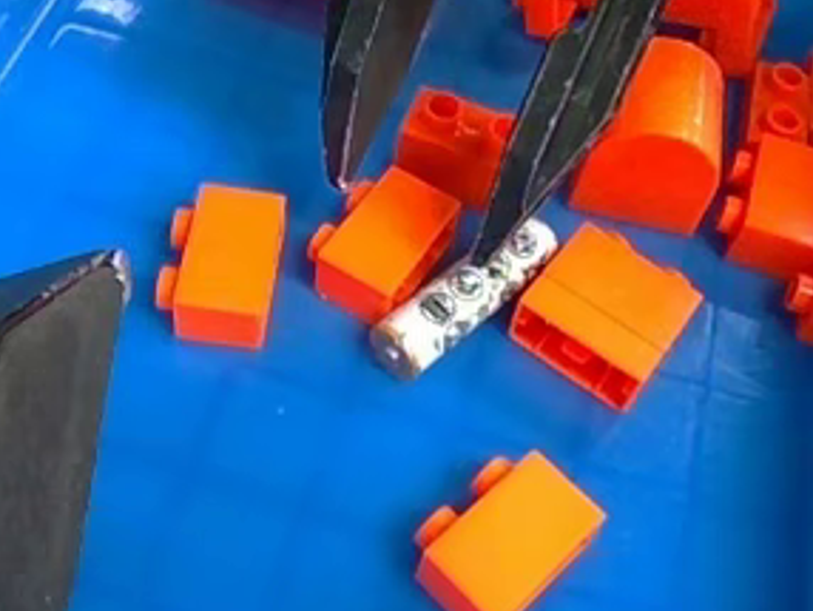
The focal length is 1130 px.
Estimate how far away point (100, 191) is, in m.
0.24
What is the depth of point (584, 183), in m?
0.25
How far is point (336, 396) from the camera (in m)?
0.22
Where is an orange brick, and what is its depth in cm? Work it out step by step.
Pixel: (496, 558)
Edge pixels: (438, 603), (565, 476)
Apparent size = √((565 − 438)² + (603 − 476)²) = 180 px
Physical size ≈ 3.2 cm
Depth = focal length × physical size ÷ apparent size = 1130 × 3.2 ÷ 180 = 20.1 cm
